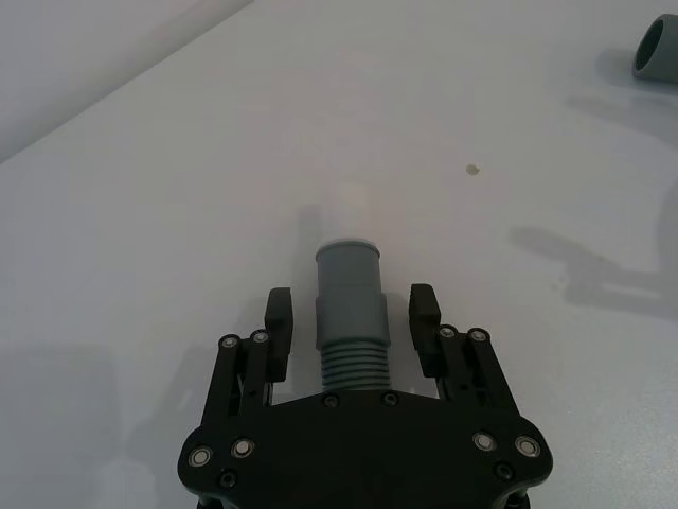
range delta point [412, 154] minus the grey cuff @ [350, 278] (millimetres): 51
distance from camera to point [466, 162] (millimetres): 205
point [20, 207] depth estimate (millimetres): 202
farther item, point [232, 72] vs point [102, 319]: point [232, 72]
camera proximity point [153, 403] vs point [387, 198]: point [153, 403]
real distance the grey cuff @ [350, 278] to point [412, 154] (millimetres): 85
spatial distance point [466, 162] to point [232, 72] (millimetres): 140
